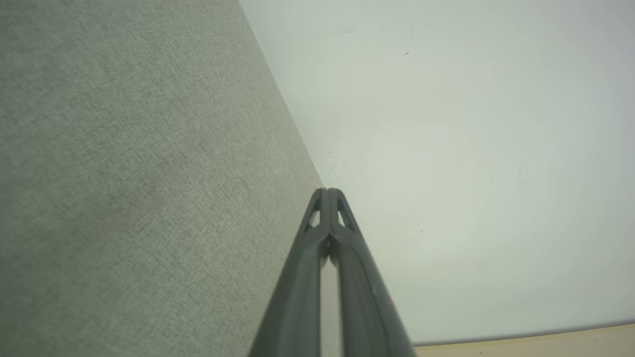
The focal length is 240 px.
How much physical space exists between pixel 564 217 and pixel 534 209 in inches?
4.39

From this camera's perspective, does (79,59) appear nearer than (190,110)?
Yes

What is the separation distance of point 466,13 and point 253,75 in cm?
44.9

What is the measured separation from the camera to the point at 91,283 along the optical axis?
0.370 ft

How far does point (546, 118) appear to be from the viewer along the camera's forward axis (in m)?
0.561

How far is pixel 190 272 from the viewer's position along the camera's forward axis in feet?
0.532

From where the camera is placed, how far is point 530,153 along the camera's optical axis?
61.4 cm

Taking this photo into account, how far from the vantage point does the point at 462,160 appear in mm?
647

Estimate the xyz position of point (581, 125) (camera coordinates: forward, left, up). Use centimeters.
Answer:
(55.9, -64.7, 11.2)

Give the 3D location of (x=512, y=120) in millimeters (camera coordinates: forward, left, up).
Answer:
(574, -475, 123)

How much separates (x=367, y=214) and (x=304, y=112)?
38.8 cm

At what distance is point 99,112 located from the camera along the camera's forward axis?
130mm

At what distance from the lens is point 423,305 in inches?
41.20

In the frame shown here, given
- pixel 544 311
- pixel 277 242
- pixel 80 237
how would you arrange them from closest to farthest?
1. pixel 80 237
2. pixel 277 242
3. pixel 544 311

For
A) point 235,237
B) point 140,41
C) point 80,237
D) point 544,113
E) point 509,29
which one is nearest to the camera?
point 80,237

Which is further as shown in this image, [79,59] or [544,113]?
[544,113]

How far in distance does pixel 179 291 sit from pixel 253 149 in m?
0.149

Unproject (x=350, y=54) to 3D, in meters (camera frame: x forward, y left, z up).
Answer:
(0.530, -0.073, 0.257)

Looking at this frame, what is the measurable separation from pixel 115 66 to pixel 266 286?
0.690 feet

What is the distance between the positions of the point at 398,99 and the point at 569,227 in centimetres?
71.9

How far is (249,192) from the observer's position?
237 millimetres

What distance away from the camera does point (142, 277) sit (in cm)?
13.5
